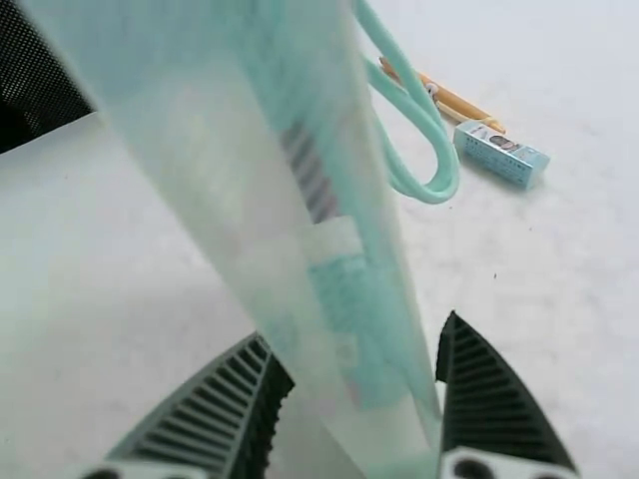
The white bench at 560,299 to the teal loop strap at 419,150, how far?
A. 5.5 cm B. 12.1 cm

B. 12.1 cm

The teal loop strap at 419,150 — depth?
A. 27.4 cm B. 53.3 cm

A. 27.4 cm

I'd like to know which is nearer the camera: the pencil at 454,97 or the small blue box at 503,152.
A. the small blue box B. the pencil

A. the small blue box

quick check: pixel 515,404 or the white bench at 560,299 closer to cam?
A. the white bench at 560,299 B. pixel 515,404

B. pixel 515,404

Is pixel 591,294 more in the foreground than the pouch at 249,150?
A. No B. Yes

A. No

